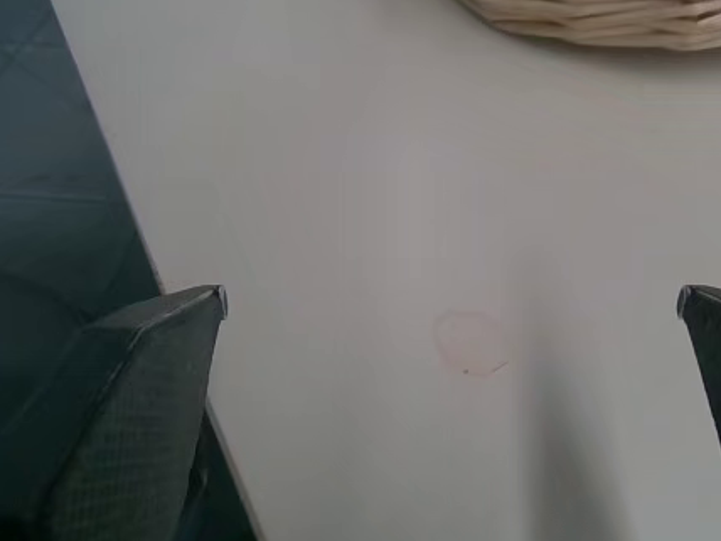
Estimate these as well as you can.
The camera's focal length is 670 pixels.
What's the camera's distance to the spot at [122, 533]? 2.7 inches
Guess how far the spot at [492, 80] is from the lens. 8.6 inches
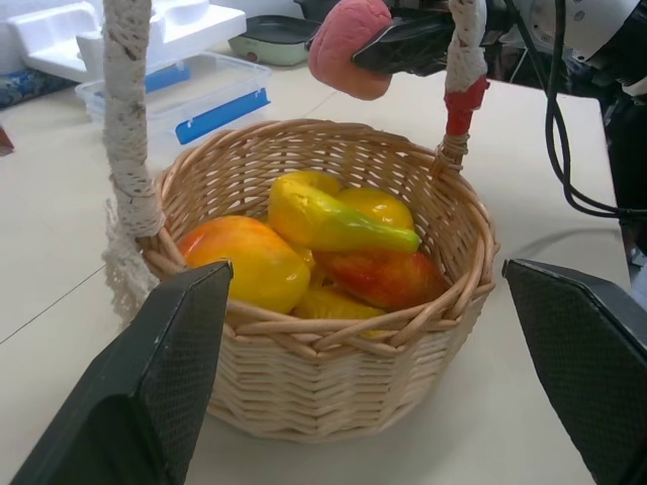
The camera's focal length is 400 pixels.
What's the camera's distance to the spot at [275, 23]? 28.9 inches
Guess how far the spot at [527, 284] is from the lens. 3.6 inches
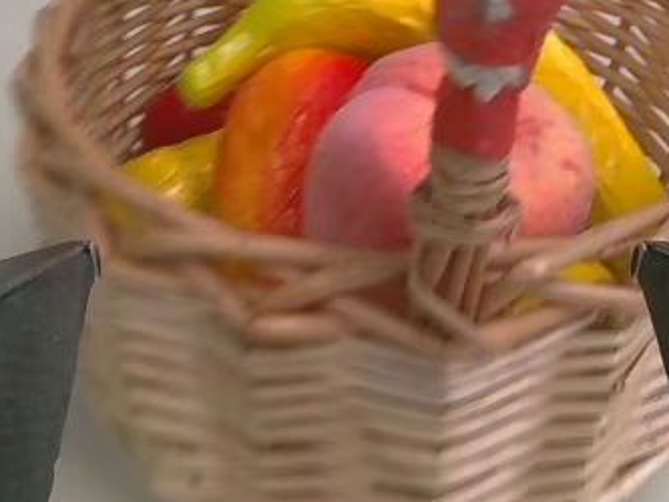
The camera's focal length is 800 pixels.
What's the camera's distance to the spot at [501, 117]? 4.0 inches
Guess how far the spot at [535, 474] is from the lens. 6.7 inches
